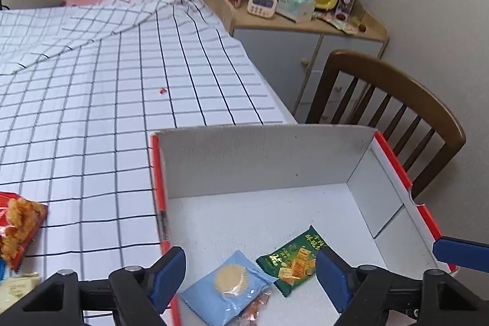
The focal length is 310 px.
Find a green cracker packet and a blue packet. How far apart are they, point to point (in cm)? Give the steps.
Green cracker packet: pixel (291, 262), depth ≈ 34.3 cm
Blue packet: pixel (220, 294), depth ≈ 29.6 cm
Gap in the image plane ≈ 8.0 cm
Depth gap = 34.3 - 29.6 = 4.7 cm
Straight-line distance = sqrt(gap in the image plane^2 + depth gap^2) = sqrt(8.0^2 + 4.7^2) = 9.3 cm
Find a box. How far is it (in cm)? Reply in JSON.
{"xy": [232, 187], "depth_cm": 39.8}
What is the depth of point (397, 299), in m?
0.09
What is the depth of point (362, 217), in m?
0.42
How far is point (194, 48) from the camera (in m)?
0.65
